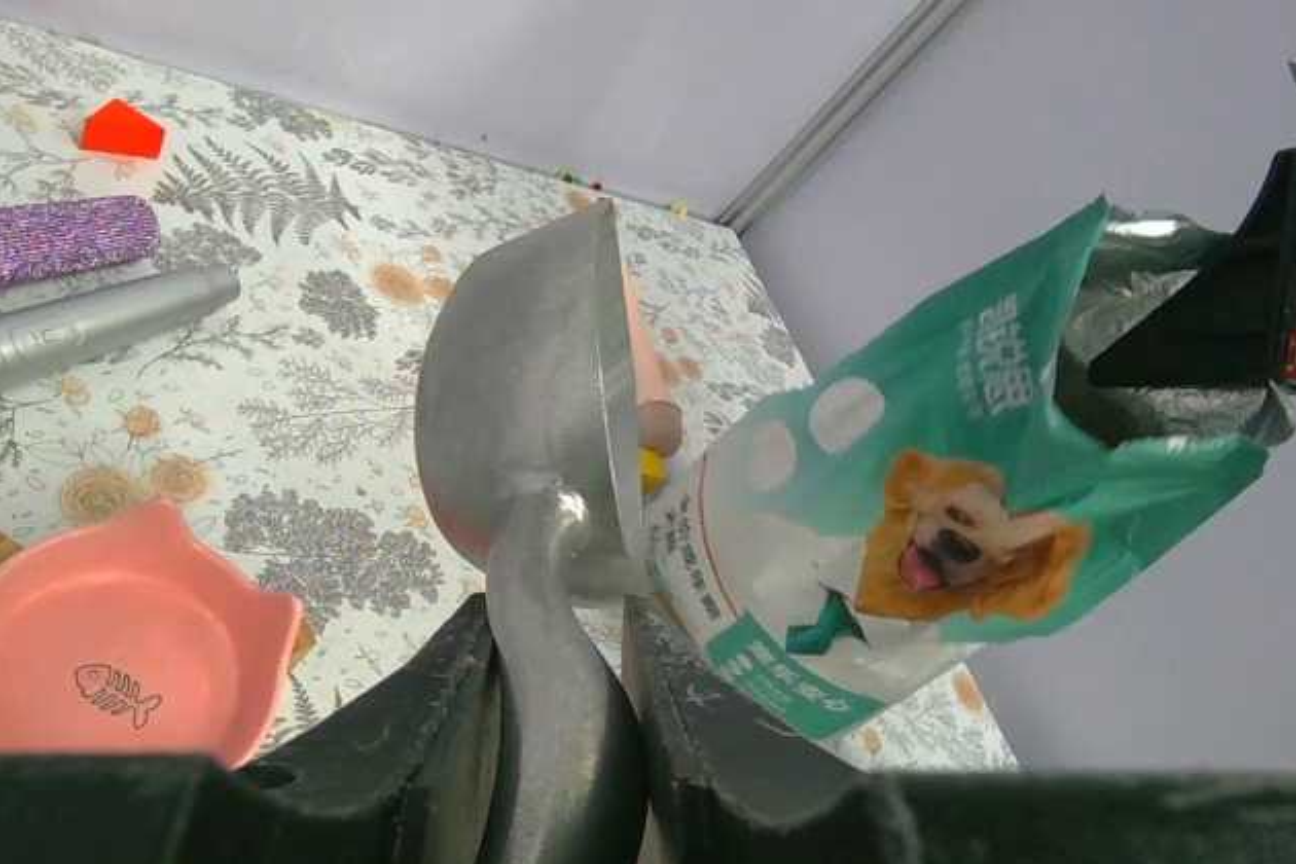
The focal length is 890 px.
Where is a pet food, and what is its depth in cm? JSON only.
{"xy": [902, 525], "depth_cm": 39.0}
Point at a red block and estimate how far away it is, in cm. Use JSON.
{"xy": [120, 132], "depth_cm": 56.0}
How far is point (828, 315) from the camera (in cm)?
99.9
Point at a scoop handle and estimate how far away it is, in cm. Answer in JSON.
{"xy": [556, 854], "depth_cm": 9.2}
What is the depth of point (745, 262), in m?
1.03
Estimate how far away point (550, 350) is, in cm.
15.5
